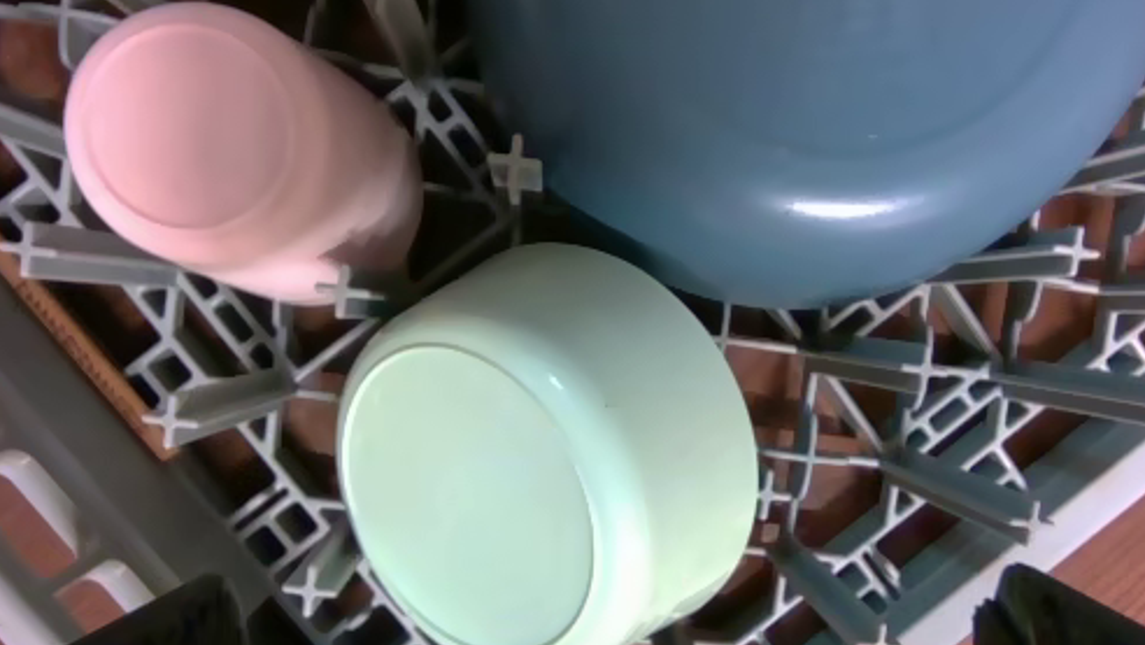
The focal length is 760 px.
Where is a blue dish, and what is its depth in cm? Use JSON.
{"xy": [841, 84], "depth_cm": 18.5}
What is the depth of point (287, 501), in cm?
26.2
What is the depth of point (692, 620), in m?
0.290
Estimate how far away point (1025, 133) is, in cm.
19.3
